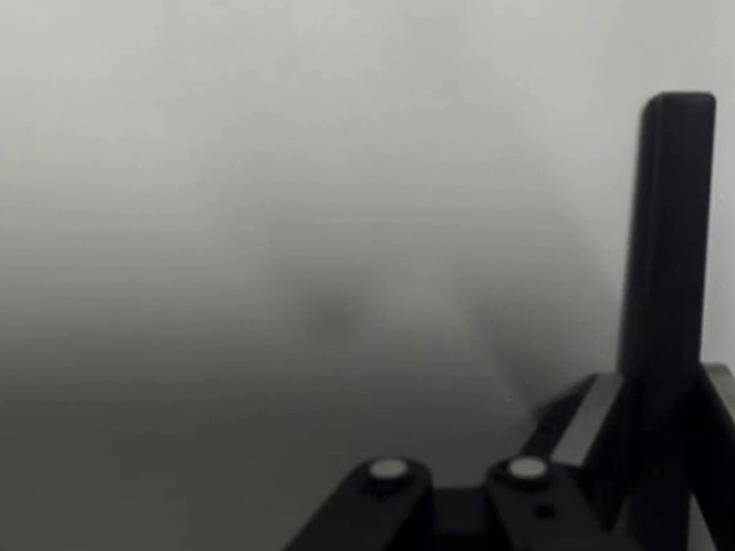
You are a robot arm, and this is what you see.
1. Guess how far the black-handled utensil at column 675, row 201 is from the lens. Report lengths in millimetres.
Approximately 163 mm.
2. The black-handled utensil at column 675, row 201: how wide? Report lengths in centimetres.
Approximately 1.4 cm.
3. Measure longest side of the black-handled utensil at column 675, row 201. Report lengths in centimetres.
Approximately 5.8 cm.
